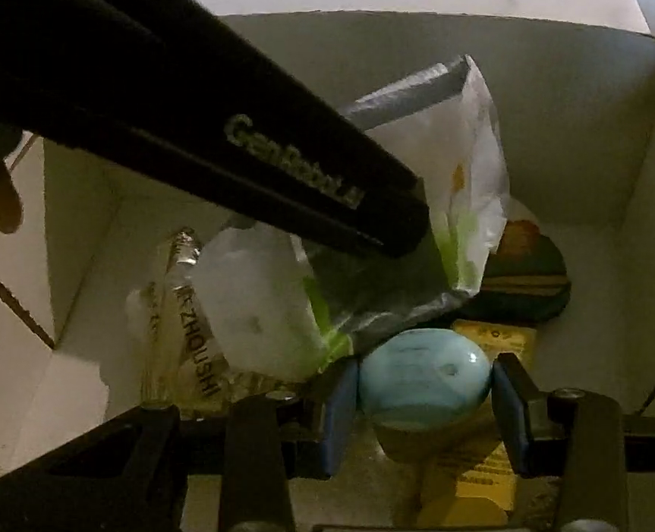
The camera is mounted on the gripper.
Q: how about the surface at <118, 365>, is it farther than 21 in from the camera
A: no
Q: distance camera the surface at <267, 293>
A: ~5.8 in
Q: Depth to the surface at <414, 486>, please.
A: ~7.2 in
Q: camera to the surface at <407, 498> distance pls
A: ~7.2 in
